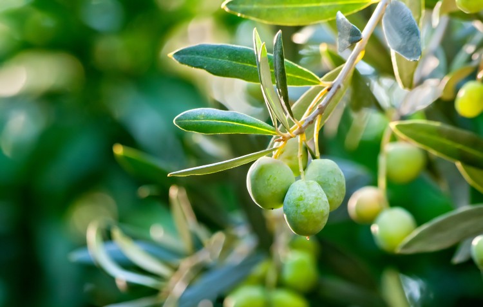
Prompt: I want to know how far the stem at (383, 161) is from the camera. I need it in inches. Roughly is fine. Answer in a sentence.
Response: The stem at (383, 161) appears at a camera distance of 18 inches.

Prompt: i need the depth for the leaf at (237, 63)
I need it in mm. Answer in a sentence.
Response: The distance between the lens and the leaf at (237, 63) is 359 millimeters.

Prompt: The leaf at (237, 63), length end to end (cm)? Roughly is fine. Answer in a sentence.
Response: The maximum extent of the leaf at (237, 63) is roughly 6 centimeters.

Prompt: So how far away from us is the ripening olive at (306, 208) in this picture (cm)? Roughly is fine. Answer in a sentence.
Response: The range from the camera to the ripening olive at (306, 208) is 32 centimeters.

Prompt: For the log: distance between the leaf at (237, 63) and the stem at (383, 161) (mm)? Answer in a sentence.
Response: Measured point to point, the leaf at (237, 63) and the stem at (383, 161) are 119 millimeters apart.

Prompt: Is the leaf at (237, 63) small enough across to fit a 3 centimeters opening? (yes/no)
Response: yes

